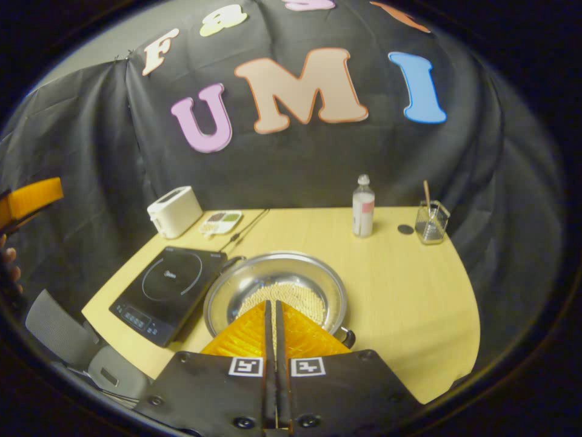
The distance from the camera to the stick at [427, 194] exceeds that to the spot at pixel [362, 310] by 14.6 centimeters.
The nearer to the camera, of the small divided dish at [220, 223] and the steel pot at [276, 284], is the steel pot.
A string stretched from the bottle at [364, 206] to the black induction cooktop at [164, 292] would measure 57.0 centimeters.
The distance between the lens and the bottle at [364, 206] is 49.4 centimeters.
